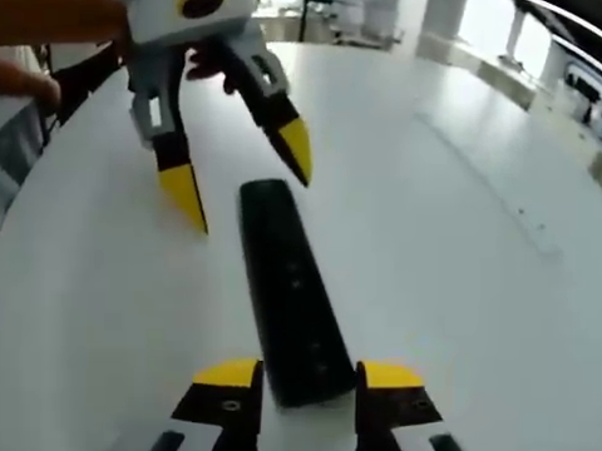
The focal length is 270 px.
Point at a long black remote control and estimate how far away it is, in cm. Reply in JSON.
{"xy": [309, 366], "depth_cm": 11.4}
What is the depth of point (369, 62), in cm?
52.1
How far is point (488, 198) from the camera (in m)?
0.232
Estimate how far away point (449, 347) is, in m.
0.135
